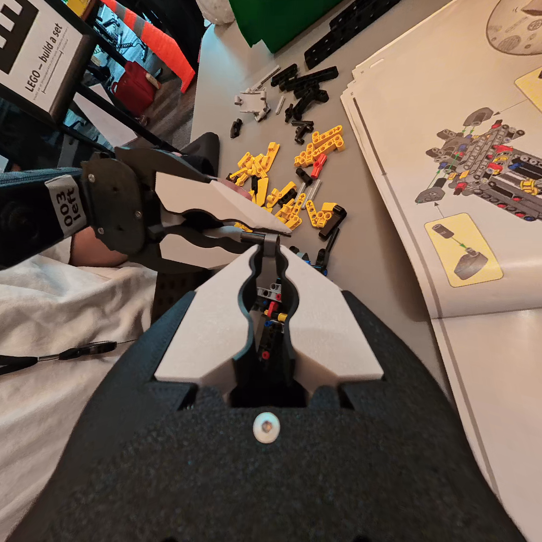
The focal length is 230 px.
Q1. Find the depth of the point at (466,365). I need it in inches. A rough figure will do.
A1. about 6 in

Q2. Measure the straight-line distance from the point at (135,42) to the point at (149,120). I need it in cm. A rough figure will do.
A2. about 178 cm

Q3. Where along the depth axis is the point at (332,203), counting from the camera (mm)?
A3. about 223 mm

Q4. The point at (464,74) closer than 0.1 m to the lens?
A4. no

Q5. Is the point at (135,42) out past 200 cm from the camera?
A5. yes

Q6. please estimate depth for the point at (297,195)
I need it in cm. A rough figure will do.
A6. about 24 cm

